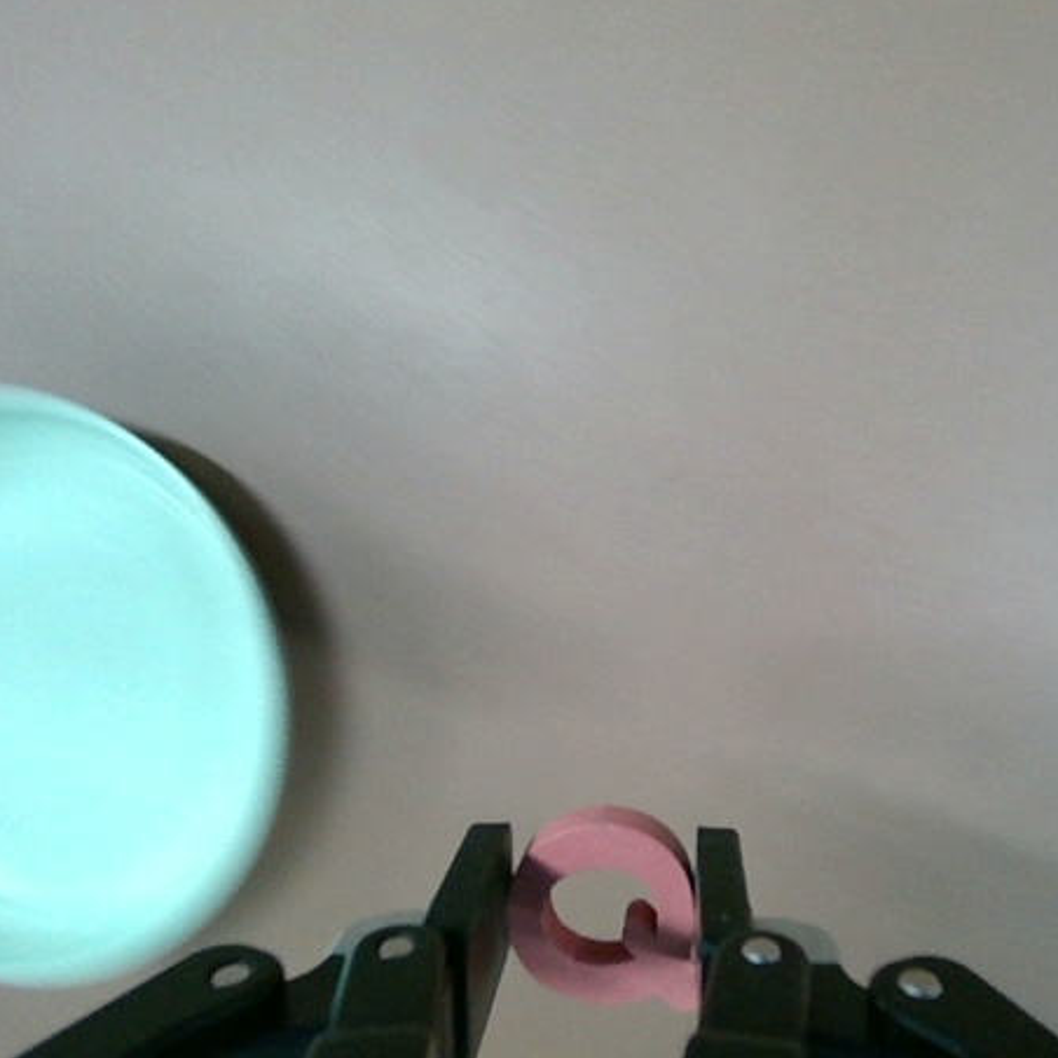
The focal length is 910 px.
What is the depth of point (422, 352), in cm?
30.4
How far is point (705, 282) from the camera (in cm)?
29.2
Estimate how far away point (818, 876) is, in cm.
30.0
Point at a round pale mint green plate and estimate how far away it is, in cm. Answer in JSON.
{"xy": [97, 698], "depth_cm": 32.1}
